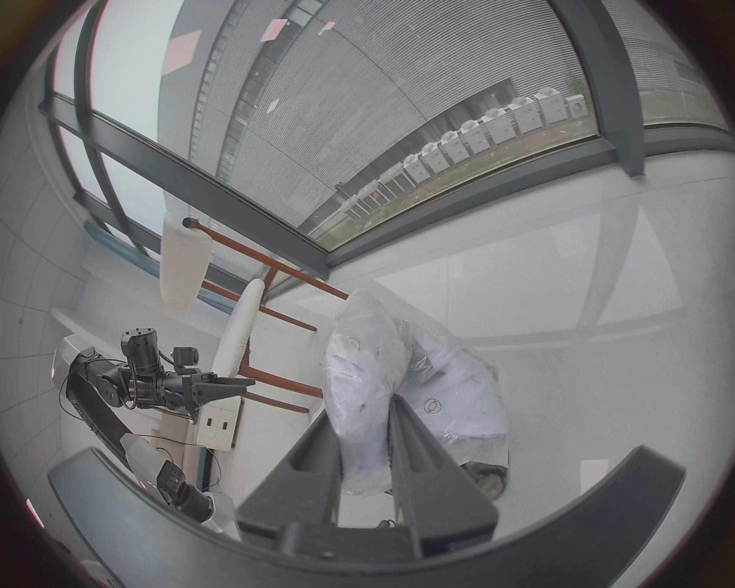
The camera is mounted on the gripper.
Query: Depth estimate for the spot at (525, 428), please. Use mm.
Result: Roughly 289 mm from the viewpoint.
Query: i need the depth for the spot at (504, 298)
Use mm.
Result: That's 431 mm.
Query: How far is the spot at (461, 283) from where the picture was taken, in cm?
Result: I'd estimate 54.1 cm.
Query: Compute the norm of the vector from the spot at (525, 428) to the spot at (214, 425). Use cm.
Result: Approximately 216.6 cm.
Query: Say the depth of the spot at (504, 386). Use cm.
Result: It's roughly 35.8 cm from the lens.
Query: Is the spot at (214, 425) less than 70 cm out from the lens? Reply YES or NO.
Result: NO.
